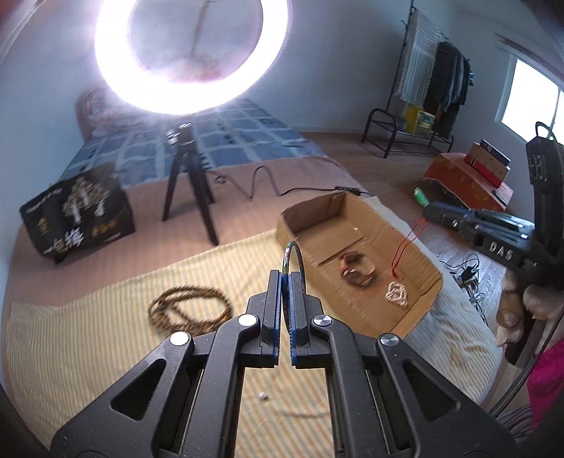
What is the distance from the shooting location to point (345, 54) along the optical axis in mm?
1422

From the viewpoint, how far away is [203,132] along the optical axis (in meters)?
0.779

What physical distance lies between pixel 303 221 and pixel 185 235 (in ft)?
0.720

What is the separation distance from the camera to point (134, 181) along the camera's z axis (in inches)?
18.70

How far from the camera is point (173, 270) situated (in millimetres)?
303

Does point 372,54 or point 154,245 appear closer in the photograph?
point 154,245

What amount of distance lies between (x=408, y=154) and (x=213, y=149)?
2102mm

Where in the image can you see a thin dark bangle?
(294, 254)

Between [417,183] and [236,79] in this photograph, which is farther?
[417,183]

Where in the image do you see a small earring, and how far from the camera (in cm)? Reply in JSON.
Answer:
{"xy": [263, 396], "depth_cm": 19.3}

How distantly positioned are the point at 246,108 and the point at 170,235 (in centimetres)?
103.0

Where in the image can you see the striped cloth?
(71, 352)

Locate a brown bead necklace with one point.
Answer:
(189, 310)

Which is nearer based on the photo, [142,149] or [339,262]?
[339,262]

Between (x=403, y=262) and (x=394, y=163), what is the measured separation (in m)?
1.603

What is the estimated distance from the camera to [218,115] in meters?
0.967

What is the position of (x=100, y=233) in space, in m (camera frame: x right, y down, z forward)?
(-0.326, 0.020, 0.288)

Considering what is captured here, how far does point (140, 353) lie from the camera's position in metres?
0.200

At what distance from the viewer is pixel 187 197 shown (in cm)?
44.9

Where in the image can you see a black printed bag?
(76, 211)

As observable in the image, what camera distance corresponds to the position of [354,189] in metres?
0.540

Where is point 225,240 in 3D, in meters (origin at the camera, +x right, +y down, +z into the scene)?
(-0.102, 0.033, 0.376)

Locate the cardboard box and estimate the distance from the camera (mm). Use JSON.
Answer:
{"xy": [319, 206], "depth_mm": 403}
